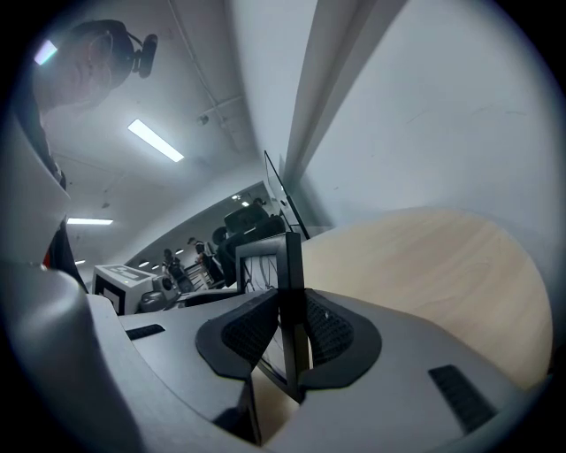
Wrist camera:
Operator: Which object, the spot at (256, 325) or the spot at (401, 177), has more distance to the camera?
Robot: spot at (401, 177)
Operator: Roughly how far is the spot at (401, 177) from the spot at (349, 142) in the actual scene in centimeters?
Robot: 32.5
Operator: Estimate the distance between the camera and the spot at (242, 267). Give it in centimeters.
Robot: 14.8
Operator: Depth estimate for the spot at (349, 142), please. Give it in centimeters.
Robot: 60.6
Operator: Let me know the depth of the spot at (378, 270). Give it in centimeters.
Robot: 25.1
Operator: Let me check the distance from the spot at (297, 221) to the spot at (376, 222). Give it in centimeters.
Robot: 93.8
